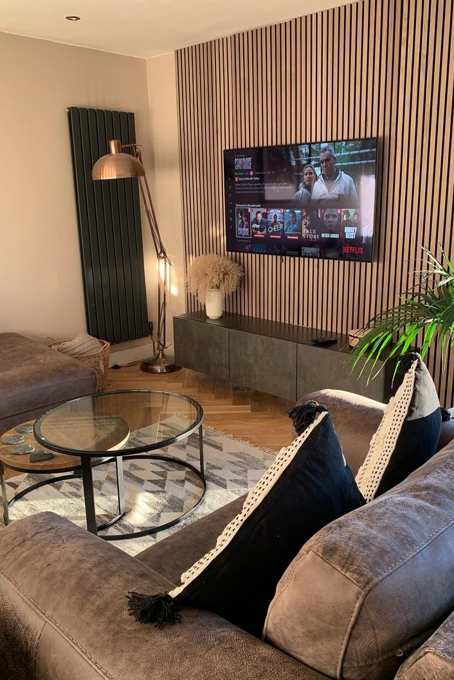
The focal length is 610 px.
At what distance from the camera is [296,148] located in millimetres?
3972

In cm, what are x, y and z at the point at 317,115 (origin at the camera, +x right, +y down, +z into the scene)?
(58, -143, 387)

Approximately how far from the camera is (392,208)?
11.8 ft

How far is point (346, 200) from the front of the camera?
3740 mm

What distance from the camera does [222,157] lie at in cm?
454

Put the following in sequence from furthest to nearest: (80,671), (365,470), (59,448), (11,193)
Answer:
1. (11,193)
2. (59,448)
3. (365,470)
4. (80,671)

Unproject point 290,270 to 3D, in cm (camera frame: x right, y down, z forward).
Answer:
(45, -48, 424)

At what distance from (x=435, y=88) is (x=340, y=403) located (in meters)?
2.04

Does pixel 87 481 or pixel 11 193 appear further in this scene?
pixel 11 193

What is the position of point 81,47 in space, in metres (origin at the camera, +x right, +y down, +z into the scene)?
(-1.08, -2.18, 4.52)

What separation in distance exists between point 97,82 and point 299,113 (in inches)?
67.0

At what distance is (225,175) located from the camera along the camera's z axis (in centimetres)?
449

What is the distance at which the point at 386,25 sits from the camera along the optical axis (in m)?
3.43

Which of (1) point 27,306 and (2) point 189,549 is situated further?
(1) point 27,306

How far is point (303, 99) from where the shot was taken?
3.93 meters

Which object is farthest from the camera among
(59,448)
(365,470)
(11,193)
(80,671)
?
(11,193)

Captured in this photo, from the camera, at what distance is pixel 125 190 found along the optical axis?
4.93 meters

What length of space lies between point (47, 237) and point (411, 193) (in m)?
2.65

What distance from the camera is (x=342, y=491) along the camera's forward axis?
120cm

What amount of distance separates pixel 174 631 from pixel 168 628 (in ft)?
0.05

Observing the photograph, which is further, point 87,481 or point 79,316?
point 79,316

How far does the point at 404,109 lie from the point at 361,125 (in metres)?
0.29

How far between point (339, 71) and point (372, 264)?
1.19 meters
